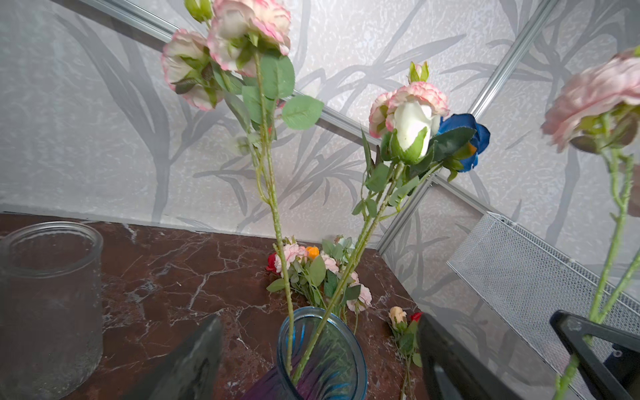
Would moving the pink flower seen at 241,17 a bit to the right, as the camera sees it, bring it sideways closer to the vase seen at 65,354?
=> no
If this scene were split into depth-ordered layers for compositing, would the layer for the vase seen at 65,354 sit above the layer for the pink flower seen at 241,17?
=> no
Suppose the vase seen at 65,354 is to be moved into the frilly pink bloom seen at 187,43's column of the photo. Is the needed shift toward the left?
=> no
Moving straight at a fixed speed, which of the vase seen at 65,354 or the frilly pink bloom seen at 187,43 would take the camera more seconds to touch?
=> the vase
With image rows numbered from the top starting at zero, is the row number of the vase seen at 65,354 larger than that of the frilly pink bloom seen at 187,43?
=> yes
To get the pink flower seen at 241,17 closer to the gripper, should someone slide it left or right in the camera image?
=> right
